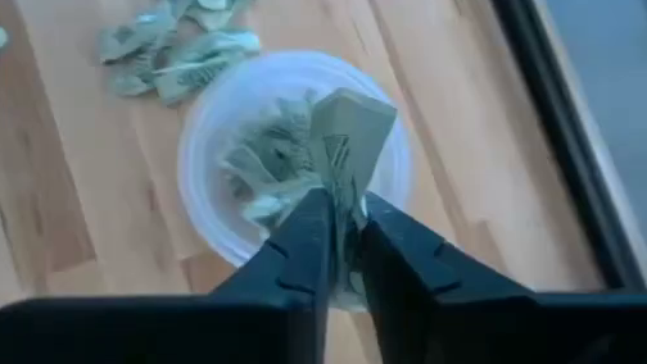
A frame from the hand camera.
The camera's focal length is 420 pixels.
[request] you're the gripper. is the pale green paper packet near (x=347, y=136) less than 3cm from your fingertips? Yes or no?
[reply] Yes.
